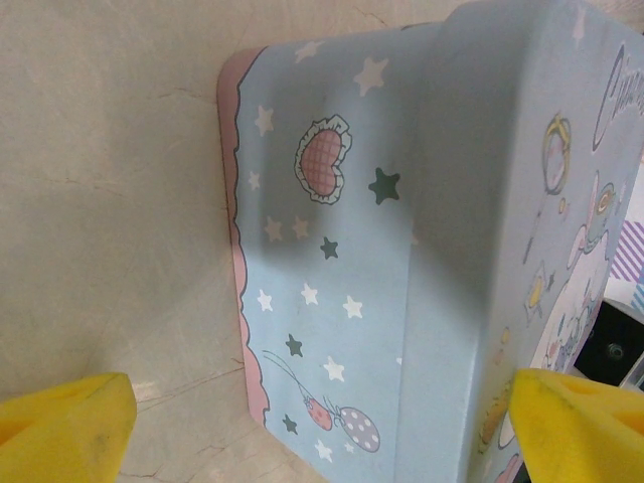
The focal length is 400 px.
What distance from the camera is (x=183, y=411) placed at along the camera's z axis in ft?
0.381

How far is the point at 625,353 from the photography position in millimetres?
204

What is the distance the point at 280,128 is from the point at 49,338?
68mm

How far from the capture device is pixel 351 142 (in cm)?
7.1

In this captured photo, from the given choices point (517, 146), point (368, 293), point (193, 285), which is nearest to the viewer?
point (517, 146)

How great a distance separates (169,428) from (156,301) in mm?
41

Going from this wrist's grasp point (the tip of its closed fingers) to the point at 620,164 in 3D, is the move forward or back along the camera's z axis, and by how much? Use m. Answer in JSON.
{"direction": "forward", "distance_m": 0.023}

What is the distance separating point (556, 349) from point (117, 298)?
0.419ft

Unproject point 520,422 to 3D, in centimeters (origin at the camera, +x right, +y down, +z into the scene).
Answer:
(4.7, 4.1, 8.9)

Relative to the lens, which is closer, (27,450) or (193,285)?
(27,450)

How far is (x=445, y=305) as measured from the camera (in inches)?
2.55

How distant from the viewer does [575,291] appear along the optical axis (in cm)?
11.9

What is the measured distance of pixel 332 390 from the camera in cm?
9.4

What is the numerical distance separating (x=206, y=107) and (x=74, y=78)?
30mm

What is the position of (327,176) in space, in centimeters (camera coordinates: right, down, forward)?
(0.2, -1.3, 7.7)

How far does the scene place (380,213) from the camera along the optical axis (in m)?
0.070

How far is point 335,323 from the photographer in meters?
0.086

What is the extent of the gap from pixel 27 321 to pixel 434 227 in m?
0.083

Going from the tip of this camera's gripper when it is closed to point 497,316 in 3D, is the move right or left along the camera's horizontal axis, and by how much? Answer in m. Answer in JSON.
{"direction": "right", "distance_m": 0.029}

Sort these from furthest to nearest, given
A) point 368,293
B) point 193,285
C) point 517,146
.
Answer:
point 193,285 → point 368,293 → point 517,146

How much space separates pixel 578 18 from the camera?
0.058 m

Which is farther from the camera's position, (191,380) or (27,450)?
(191,380)

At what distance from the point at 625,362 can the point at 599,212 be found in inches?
5.49

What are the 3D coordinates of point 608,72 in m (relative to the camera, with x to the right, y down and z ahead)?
(0.057, -0.033, 0.077)

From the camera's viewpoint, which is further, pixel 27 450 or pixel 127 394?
pixel 127 394

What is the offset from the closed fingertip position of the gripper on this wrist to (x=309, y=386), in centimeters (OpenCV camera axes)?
(-0.3, 0.2, 0.8)

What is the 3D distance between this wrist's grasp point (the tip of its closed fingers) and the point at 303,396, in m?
0.014
